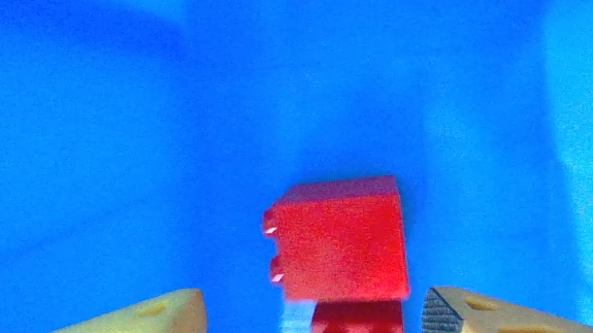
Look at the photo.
If the end effector travels 6.5 cm straight along where it's pointed, does it stop short of the blurred red brick at pixel (339, 238)?
no

Gripper aimed at the blurred red brick at pixel (339, 238), within 2 cm?
yes

